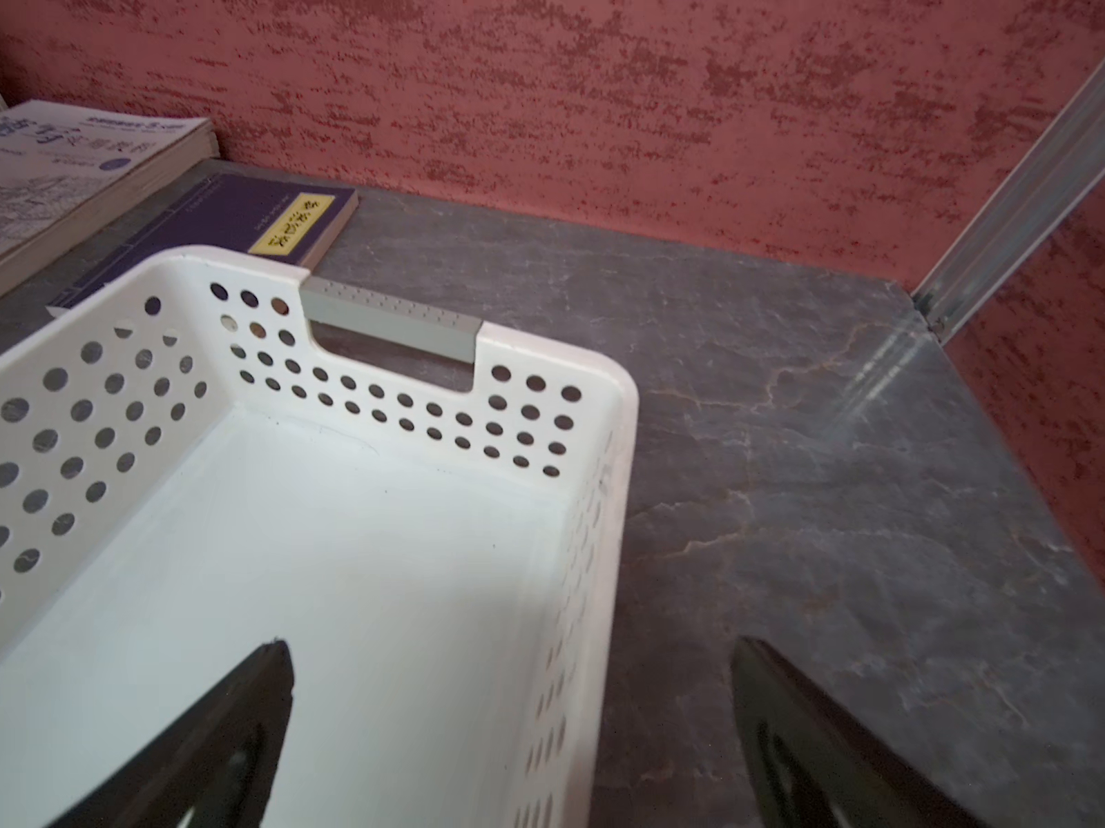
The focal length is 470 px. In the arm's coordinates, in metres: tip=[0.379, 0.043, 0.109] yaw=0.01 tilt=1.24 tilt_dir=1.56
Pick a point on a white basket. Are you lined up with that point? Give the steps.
White basket: at (353, 574)
Going straight down, the gripper lands at: (486, 765)
Offset right in the image ≈ -0.059 m
Offset up in the image ≈ 0.061 m
Image right, in the arm's axes = (cos(yaw), sin(yaw)) = (cos(0.01), sin(0.01)) = (1.000, 0.010)
Image up, in the arm's axes = (-sin(yaw), cos(yaw)) = (-0.010, 1.000)
Move = offset right × image right + offset up × image up = -0.059 × (1.000, 0.010) + 0.061 × (-0.010, 1.000) = (-0.060, 0.060) m
New position = tip + move = (0.379, 0.043) + (-0.060, 0.060) = (0.319, 0.103) m
Length of the move = √((-0.060)² + 0.060²) = 0.085 m
Lined up (within 0.02 m)? 0.085 ≥ 0.02, so no
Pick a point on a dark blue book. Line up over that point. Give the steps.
Dark blue book: at (237, 215)
Going straight down, the gripper lands at: (486, 765)
Offset right in the image ≈ -0.208 m
Offset up in the image ≈ 0.322 m
Image right, in the arm's axes = (cos(yaw), sin(yaw)) = (cos(0.01), sin(0.01)) = (1.000, 0.010)
Image up, in the arm's axes = (-sin(yaw), cos(yaw)) = (-0.010, 1.000)
Move = offset right × image right + offset up × image up = -0.208 × (1.000, 0.010) + 0.322 × (-0.010, 1.000) = (-0.211, 0.320) m
New position = tip + move = (0.379, 0.043) + (-0.211, 0.320) = (0.168, 0.363) m
Length of the move = √((-0.211)² + 0.320²) = 0.383 m
Already lined up (within 0.02 m)? 0.383 ≥ 0.02, so no
